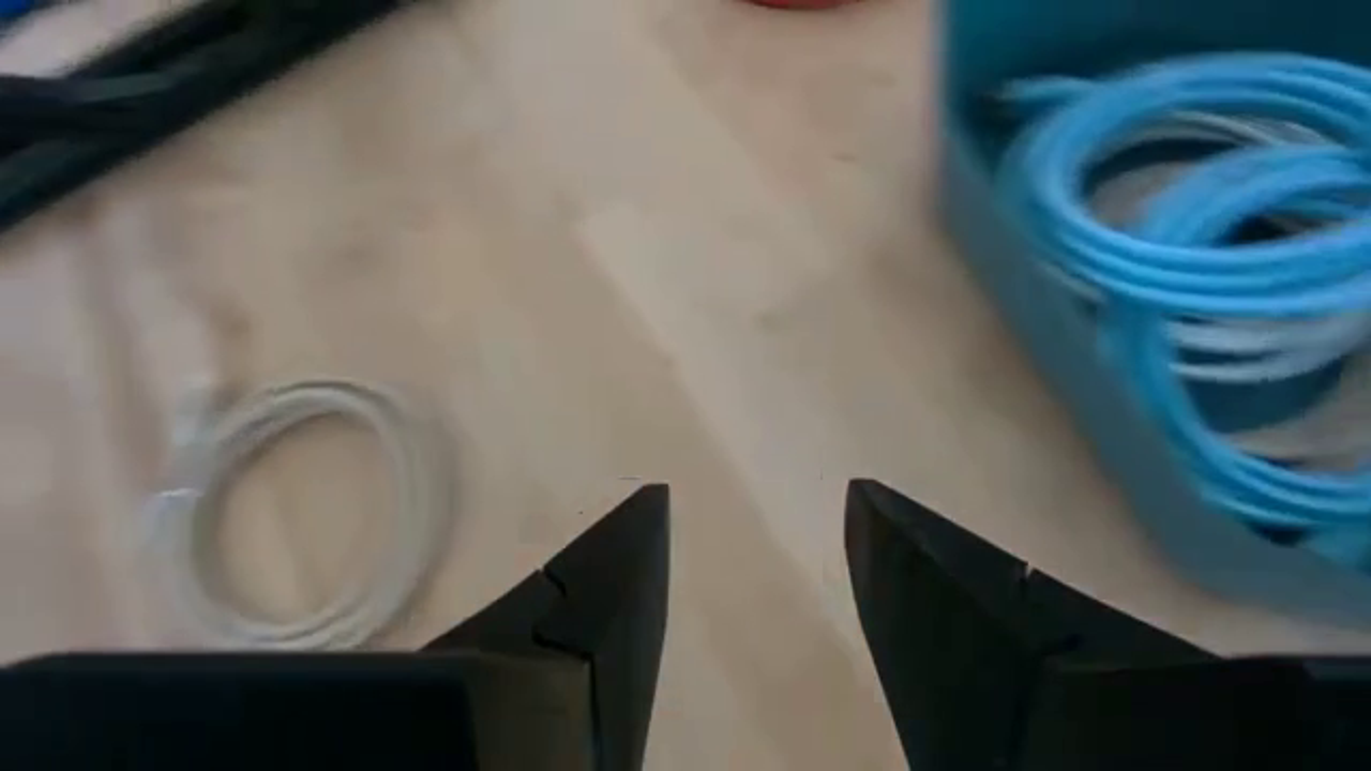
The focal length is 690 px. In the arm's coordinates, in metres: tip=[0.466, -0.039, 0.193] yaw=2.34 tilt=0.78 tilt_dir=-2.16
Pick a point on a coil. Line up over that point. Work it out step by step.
Coil: at (303, 504)
Where the gripper would land: (810, 613)
Offset right in the image: about -0.235 m
Offset up in the image: about 0.051 m
Image right, in the arm's axes = (cos(yaw), sin(yaw)) = (cos(2.34), sin(2.34)) = (-0.696, 0.718)
Image up, in the arm's axes = (-sin(yaw), cos(yaw)) = (-0.718, -0.696)
Move = offset right * image right + offset up * image up = -0.235 * (-0.696, 0.718) + 0.051 * (-0.718, -0.696) = (0.127, -0.204) m
Target = tip + move = (0.466, -0.039) + (0.127, -0.204) = (0.593, -0.243) m
Distance to move = sqrt(0.127^2 + (-0.204)^2) = 0.240 m
Lined up to begin with (within 0.02 m)? 0.240 >= 0.02, so no
